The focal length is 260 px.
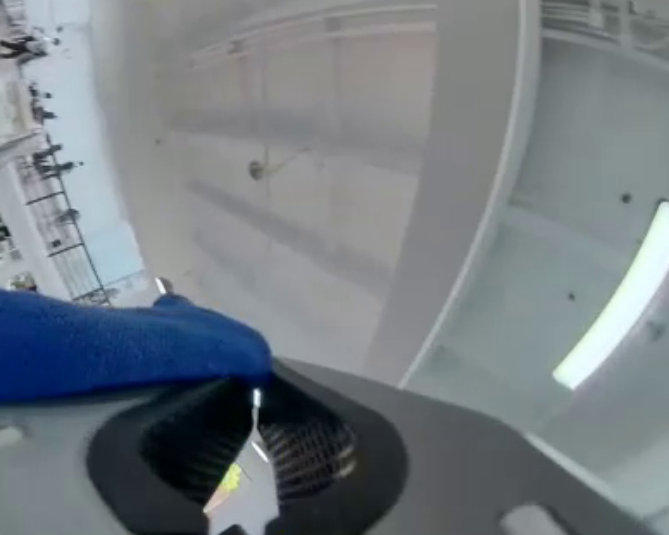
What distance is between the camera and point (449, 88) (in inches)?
23.46

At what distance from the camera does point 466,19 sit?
1.562 feet

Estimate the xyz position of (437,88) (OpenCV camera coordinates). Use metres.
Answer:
(0.302, -0.457, 0.612)

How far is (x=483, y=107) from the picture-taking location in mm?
579

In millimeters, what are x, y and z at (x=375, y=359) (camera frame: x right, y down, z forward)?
(201, 437, 1271)

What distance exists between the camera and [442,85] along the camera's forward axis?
0.60m

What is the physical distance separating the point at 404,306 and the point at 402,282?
0.345 feet

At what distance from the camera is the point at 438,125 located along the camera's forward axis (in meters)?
0.66

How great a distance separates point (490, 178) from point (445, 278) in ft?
1.12

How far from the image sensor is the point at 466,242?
0.78 m

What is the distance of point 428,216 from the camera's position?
0.81 metres

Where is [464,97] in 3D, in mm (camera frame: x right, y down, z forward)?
(361, -414, 588)

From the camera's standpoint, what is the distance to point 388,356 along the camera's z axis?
1.20m

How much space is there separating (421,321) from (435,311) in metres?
0.08

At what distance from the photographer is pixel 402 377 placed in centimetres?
121.0
